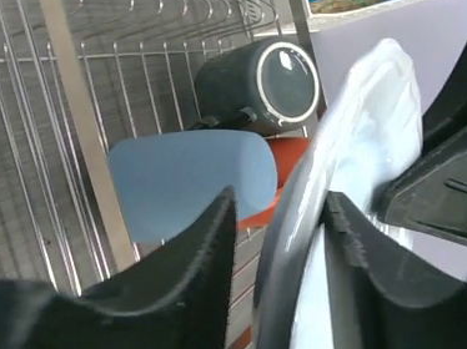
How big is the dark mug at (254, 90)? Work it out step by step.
True span ≈ 11.2 cm
Edges: (199, 104), (316, 75)
Apparent span = √((316 − 199)² + (104 − 75)²) = 121 px
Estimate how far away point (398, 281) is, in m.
0.077
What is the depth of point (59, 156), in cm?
34.2
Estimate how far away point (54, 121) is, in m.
0.343
